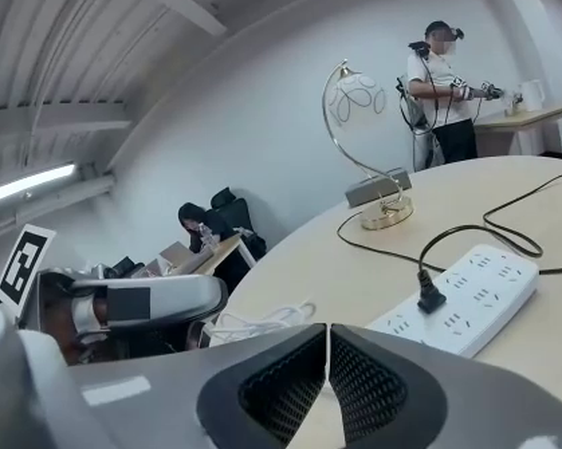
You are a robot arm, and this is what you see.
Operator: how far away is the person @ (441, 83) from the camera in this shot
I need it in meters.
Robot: Approximately 0.905 meters.
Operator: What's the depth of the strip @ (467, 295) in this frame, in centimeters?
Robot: 13.7 centimeters.
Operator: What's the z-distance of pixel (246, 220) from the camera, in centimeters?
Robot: Close to 224.4 centimeters.
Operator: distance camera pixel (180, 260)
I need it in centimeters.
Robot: The camera is 150.2 centimeters from pixel (180, 260).
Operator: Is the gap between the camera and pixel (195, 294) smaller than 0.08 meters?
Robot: No
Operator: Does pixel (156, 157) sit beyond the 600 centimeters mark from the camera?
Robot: No
